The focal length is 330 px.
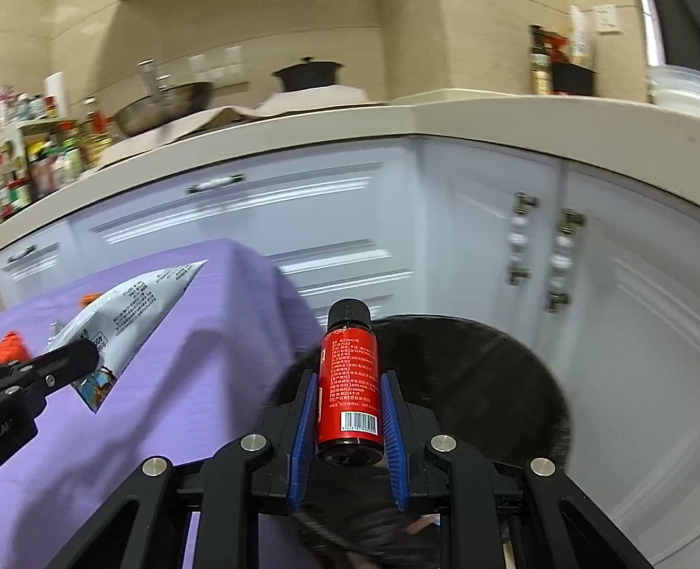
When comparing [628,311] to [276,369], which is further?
[276,369]

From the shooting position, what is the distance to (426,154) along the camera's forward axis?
2.042 ft

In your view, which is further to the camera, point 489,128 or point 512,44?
point 512,44

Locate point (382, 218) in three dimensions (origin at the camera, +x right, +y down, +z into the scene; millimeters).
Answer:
(71, -144, 700)

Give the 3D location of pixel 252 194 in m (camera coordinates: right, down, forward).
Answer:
(-0.197, -0.183, 0.627)

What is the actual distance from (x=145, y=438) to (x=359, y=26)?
1313 millimetres

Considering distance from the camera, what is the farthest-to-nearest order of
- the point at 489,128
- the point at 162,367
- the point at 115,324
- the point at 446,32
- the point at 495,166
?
1. the point at 446,32
2. the point at 495,166
3. the point at 489,128
4. the point at 162,367
5. the point at 115,324

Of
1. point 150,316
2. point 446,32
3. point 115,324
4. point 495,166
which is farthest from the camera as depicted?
point 446,32

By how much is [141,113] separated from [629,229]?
3.199 feet

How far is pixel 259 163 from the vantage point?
0.592 meters

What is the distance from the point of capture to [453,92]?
641 mm

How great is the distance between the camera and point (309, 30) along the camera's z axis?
912 millimetres

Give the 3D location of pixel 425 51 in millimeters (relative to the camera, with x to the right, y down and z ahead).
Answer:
(198, -622, 693)

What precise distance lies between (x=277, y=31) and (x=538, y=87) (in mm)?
885

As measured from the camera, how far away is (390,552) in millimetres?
150

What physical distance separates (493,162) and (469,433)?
0.351 metres

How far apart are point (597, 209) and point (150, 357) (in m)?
0.427

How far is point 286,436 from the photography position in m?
0.082

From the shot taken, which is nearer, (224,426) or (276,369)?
(224,426)

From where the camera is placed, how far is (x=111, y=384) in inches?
5.46

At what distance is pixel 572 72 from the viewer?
53.8 cm

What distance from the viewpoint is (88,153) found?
71.5cm

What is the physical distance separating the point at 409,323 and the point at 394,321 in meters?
0.019
